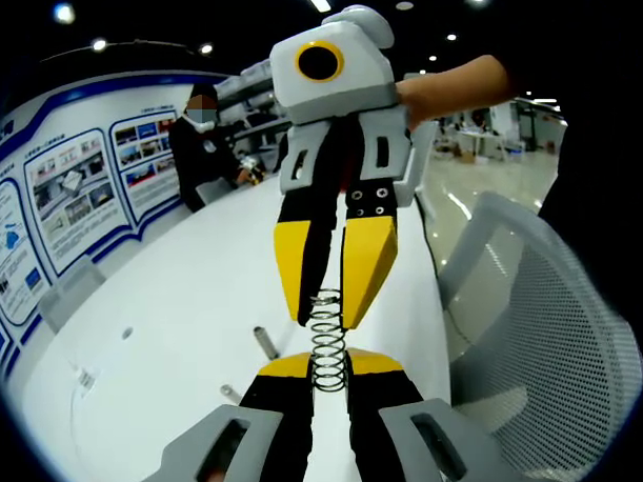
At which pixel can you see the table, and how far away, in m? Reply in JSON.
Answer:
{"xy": [169, 306], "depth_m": 0.400}

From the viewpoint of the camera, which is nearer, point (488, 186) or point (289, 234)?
point (289, 234)

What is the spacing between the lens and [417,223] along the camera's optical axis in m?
0.511

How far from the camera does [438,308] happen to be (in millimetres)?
276

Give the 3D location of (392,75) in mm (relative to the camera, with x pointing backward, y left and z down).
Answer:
(-102, -42, -100)

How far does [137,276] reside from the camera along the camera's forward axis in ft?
1.925

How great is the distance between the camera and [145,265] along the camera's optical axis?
0.653m

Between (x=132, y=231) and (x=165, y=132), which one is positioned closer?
(x=132, y=231)

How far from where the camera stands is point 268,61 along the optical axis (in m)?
1.769

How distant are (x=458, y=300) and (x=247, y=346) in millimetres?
325

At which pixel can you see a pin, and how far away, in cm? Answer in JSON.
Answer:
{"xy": [265, 341], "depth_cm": 24.4}

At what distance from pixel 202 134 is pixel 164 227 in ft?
4.352

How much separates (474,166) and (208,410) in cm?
536.2

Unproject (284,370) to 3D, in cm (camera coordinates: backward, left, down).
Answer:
(-8.3, 1.6, 5.5)

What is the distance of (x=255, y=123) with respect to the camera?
2095 millimetres

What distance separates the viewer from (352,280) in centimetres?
8.9

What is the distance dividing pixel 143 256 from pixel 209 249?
0.465 metres

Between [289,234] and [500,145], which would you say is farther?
[500,145]

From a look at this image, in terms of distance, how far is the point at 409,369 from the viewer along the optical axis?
20.9cm
